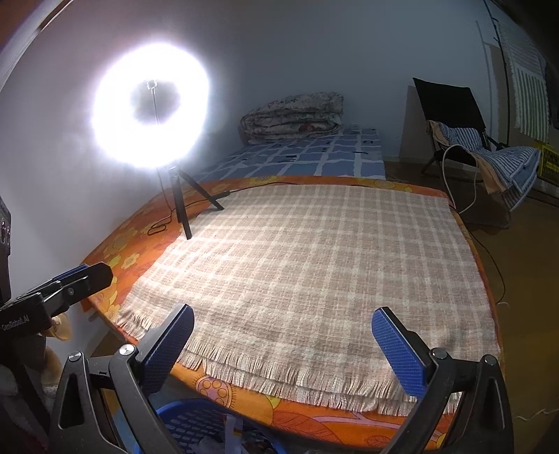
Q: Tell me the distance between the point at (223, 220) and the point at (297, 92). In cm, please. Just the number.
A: 156
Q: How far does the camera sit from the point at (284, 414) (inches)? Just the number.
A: 7
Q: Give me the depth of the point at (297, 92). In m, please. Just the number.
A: 1.48
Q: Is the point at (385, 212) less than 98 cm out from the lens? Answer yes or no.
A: yes
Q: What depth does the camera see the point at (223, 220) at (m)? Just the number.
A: 0.53
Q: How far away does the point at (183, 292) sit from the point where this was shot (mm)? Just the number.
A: 349
